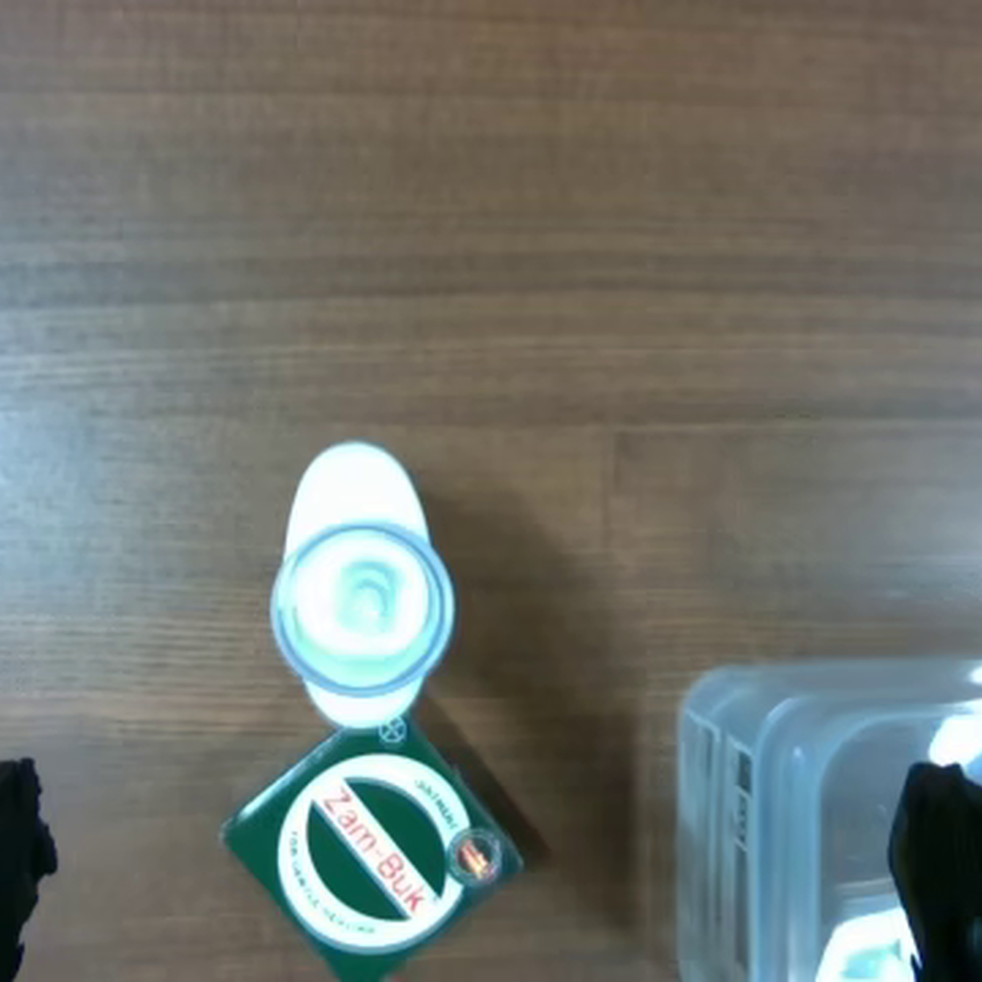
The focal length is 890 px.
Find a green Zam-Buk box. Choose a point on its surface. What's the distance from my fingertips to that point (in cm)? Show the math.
Where the fingertips would meet: at (465, 806), depth: about 9.5 cm
Green Zam-Buk box: at (366, 841), depth: about 25.5 cm
Forward = object depth - fingertip depth = 25.5 - 9.5 = 16.0 cm
Right of the fingertips: about -3.0 cm
Down from the fingertips: about 6.7 cm
Total distance = sqrt(forward^2 + right^2 + down^2) = sqrt(16.0^2 + (-3.0)^2 + 6.7^2) = 17.6 cm
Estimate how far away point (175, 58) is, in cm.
28.2
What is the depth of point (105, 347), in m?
0.277
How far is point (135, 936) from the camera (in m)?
0.272
